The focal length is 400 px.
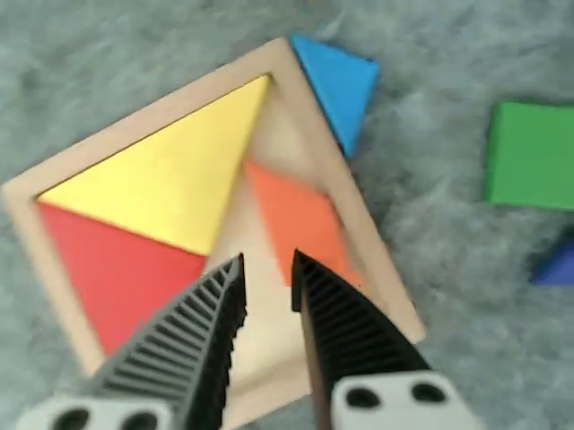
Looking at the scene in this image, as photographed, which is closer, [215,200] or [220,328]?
[220,328]

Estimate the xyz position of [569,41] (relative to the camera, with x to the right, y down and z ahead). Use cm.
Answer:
(9.6, -6.0, 13.7)

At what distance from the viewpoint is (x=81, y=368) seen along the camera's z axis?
162mm

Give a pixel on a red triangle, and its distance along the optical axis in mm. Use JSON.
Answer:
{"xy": [108, 270], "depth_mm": 151}

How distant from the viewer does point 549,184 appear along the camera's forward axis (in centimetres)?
13.3

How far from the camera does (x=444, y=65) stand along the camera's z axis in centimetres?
14.1

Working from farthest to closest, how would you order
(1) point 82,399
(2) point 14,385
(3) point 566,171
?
(2) point 14,385 > (3) point 566,171 > (1) point 82,399

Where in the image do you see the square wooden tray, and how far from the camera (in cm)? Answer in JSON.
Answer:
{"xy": [371, 270], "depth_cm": 14.3}

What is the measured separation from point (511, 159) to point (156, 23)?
0.441 feet

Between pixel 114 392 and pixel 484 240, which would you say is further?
pixel 484 240

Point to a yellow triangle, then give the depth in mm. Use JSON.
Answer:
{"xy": [170, 175], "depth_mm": 147}

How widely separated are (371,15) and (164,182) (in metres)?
0.094

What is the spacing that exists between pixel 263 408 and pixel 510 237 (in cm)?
10.8

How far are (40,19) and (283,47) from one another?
97 millimetres

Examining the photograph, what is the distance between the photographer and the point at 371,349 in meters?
0.087

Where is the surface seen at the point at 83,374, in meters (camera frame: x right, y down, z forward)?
(-0.080, 0.063, 0.162)

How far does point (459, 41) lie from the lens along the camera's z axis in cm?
14.0

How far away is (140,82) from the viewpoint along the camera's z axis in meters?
0.152

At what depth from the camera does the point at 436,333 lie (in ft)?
0.478

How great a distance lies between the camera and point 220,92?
0.141 metres
